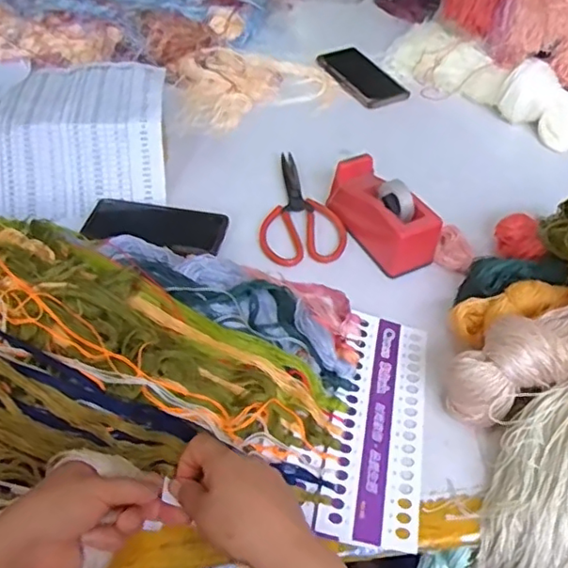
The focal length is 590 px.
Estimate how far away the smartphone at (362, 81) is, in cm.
93.2
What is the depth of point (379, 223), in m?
0.660
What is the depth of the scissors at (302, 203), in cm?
75.0
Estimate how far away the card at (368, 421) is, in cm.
55.7
